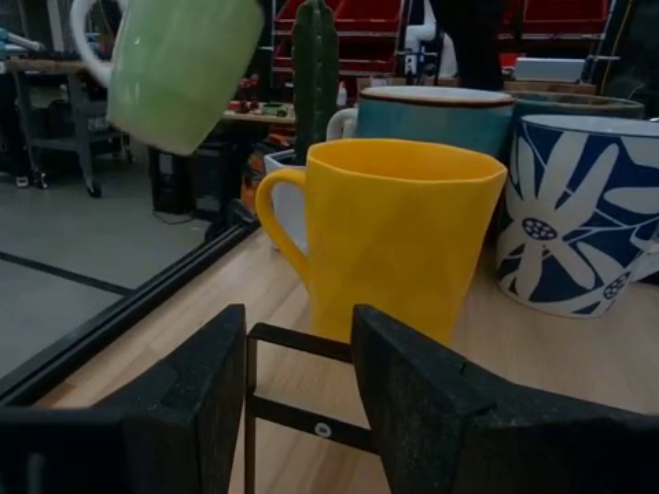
> What distance is the blue-and-white mug seen at (602, 170) from the robot's fingertips?
Looks like 200 mm.
> fingertips to the handle seen at (339, 129) under 100 mm? Return a boolean.
false
